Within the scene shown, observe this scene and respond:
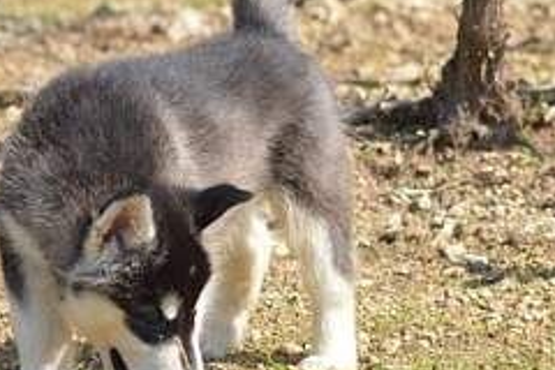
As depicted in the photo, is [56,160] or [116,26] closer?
[56,160]

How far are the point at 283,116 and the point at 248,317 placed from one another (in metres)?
0.79

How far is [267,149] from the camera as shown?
6.65 m

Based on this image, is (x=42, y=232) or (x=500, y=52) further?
(x=500, y=52)

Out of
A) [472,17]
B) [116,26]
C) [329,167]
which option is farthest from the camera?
[116,26]

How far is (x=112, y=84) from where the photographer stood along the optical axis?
20.4 feet

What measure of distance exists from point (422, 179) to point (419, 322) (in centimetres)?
150

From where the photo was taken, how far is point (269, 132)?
6.64 metres

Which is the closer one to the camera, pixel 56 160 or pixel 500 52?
pixel 56 160

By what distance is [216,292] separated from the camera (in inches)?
268

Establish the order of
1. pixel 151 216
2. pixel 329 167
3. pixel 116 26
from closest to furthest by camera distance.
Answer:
1. pixel 151 216
2. pixel 329 167
3. pixel 116 26

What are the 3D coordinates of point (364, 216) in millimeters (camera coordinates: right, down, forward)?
(338, 122, 8075)

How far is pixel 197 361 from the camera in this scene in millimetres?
5819

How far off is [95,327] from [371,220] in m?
2.31

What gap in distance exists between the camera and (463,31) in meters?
8.38

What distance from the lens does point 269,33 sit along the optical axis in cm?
711

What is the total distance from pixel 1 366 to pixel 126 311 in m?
1.06

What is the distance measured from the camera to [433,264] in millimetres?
7566

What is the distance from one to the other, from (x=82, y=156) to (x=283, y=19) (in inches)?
56.3

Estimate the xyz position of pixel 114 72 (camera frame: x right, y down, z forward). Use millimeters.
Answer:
(-500, -344, 6325)

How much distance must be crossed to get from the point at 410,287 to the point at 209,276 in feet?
5.47

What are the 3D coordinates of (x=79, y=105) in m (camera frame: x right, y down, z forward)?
(-0.59, -0.24, 6.19)

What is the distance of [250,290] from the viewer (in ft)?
22.5
